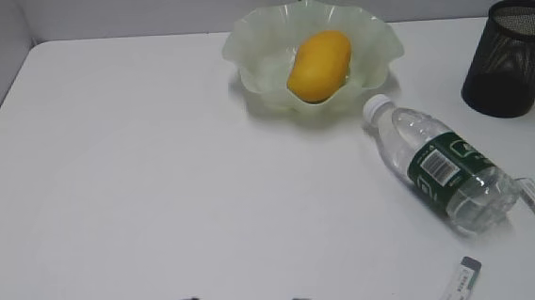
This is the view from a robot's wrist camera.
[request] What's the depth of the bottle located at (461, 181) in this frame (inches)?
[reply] Maybe 15.9 in.
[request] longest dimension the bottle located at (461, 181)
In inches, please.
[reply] Somewhere around 7.0 in.
